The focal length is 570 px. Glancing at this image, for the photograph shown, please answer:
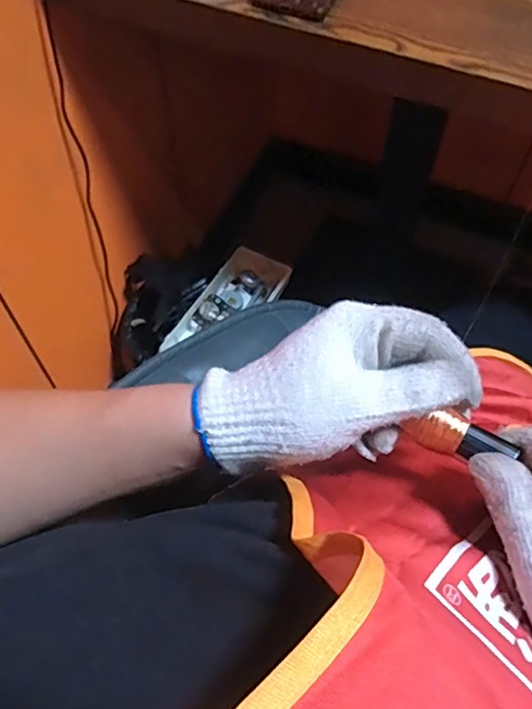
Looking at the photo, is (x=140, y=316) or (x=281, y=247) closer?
(x=140, y=316)

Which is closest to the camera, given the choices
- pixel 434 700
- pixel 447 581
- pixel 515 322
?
pixel 434 700

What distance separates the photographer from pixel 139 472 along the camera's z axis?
13.28 inches

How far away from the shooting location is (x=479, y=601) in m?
0.268

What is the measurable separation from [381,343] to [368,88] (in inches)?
37.99

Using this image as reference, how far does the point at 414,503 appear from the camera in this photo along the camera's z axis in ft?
1.051

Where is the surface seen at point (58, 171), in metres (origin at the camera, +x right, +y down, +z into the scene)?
(-0.252, -0.221, 0.727)

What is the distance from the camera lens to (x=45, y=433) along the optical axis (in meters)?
0.335

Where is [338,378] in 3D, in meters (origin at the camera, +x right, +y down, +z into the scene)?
(0.038, 0.012, 0.293)

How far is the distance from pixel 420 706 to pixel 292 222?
4.062 feet

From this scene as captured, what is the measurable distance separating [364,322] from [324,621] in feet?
0.554

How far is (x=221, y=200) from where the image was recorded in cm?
122.3

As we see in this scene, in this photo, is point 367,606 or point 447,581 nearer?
point 367,606

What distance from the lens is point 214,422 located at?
0.305 meters

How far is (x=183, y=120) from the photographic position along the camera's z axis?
95.0cm

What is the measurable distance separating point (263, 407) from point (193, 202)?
833 mm

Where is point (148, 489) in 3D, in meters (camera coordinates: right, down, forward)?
(-0.074, 0.085, 0.363)

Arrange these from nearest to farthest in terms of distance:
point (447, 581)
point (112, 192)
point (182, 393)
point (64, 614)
point (64, 614), point (447, 581), point (182, 393), point (112, 192)

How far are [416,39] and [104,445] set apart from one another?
0.457m

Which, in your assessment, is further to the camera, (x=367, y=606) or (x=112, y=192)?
(x=112, y=192)

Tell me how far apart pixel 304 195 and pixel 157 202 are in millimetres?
419

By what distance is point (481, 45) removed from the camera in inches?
21.10

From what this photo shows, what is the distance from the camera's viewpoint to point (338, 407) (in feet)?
0.950
